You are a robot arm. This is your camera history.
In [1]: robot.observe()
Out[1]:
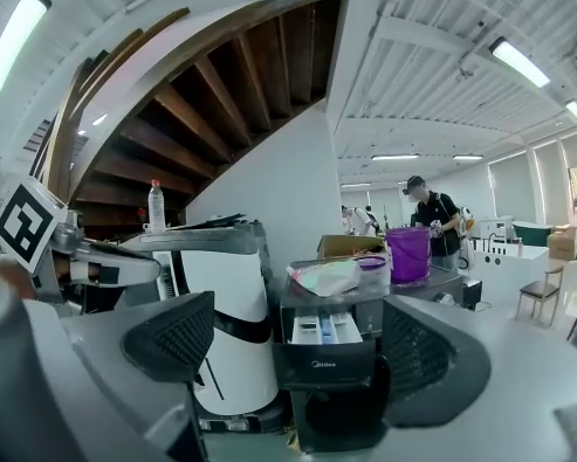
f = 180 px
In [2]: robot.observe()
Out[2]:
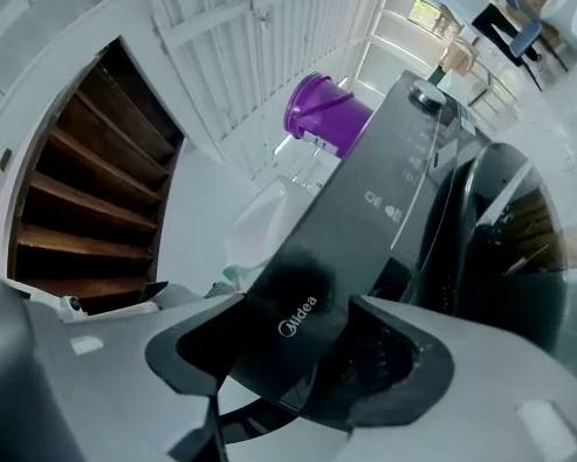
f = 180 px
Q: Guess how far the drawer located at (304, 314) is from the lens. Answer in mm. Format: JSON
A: {"estimate_mm": 153}
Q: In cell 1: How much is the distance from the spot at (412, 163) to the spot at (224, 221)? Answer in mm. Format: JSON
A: {"estimate_mm": 5124}
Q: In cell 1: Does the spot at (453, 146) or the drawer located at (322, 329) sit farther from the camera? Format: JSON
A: {"estimate": "spot at (453, 146)"}
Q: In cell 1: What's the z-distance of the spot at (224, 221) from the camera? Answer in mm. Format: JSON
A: {"estimate_mm": 805}
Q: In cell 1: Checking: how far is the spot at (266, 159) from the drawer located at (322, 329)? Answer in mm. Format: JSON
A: {"estimate_mm": 1717}
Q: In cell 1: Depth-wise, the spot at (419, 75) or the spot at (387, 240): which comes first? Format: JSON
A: {"estimate": "spot at (387, 240)"}
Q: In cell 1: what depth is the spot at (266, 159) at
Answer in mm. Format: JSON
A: {"estimate_mm": 1781}
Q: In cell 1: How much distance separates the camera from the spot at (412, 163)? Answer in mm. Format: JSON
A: {"estimate_mm": 3940}
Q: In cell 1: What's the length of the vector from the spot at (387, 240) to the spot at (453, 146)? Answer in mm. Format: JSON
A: {"estimate_mm": 4862}
